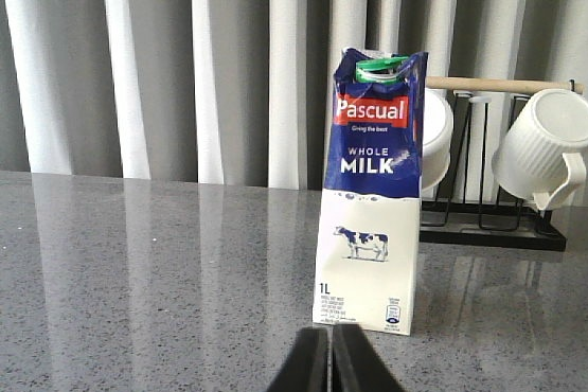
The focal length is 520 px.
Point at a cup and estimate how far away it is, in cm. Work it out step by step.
Position in the image: (537, 163)
Endpoints: (513, 125), (585, 168)
Span in the image = sqrt((585 - 513)^2 + (168 - 125)^2) = 84 px
Actual span: about 8.4 cm
Depth = focal length * actual span / span in the image = 520 * 8.4 / 84 = 52.0 cm
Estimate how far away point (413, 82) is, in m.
0.334
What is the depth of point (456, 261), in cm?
53.2
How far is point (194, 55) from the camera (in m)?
0.738
